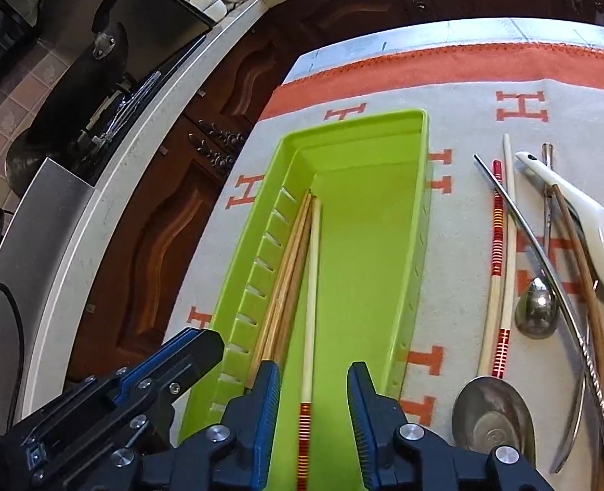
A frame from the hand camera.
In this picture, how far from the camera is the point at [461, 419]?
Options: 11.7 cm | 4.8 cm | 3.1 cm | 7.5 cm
11.7 cm
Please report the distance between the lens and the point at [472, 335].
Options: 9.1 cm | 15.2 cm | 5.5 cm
15.2 cm
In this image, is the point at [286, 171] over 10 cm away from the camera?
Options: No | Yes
Yes
